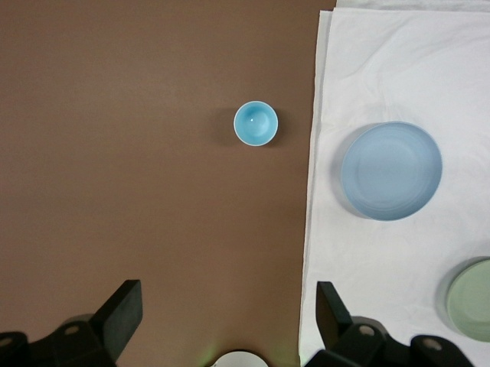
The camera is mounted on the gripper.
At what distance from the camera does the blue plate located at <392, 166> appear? Roughly 59.6 cm.
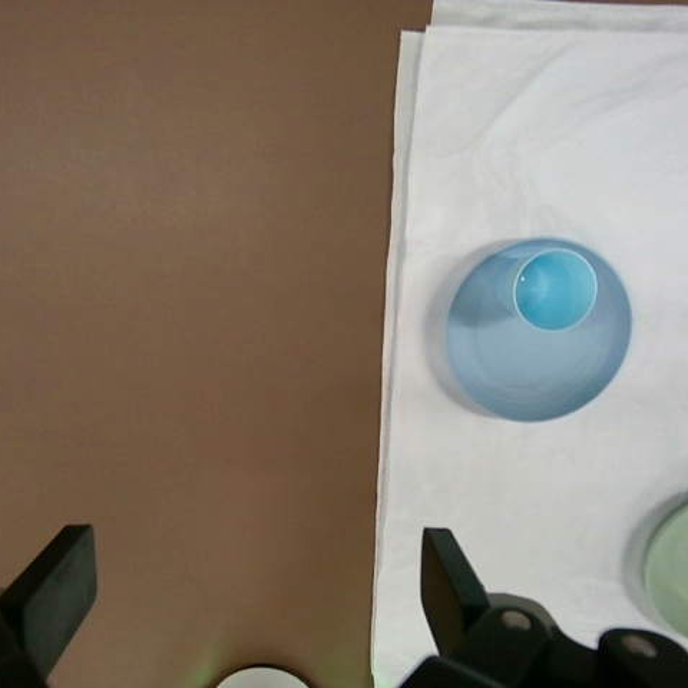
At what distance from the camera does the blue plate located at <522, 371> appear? Roughly 61.2 cm.
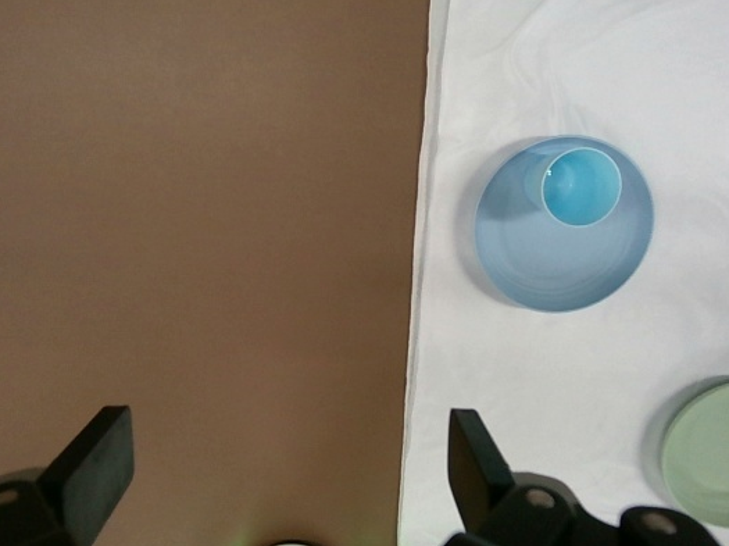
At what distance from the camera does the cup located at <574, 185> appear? Roughly 57.7 cm.
